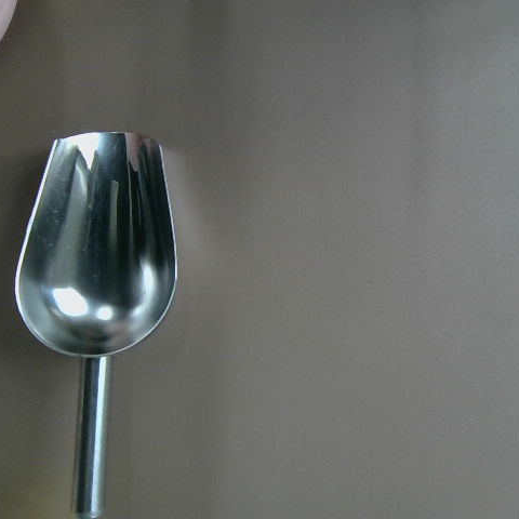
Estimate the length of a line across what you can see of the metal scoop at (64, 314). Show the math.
Actual size ≈ 8.3 cm
Edges: (15, 300), (146, 337)
Size in pixels = √((146 − 15)² + (337 − 300)²) = 136 px
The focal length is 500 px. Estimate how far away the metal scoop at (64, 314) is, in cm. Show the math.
Distance = focal length × actual size ÷ size in pixels = 500 × 8.3 ÷ 136 = 30.5 cm
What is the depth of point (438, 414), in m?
0.352
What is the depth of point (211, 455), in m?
0.350
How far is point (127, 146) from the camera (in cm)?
33.0
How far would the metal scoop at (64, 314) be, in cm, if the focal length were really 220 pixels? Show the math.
Distance = focal length × actual size ÷ size in pixels = 220 × 8.3 ÷ 136 = 13.4 cm
